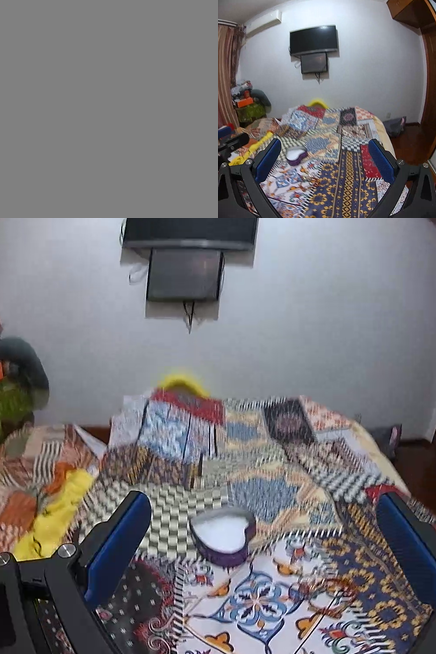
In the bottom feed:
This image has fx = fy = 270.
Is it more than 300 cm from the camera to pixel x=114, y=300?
No.
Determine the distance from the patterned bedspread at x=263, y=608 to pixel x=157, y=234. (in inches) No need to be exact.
61 in.
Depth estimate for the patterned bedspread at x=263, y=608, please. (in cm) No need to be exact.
26 cm.
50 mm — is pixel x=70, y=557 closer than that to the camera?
No.
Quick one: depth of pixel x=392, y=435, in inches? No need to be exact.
59 in.
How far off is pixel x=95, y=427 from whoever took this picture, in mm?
998 mm.
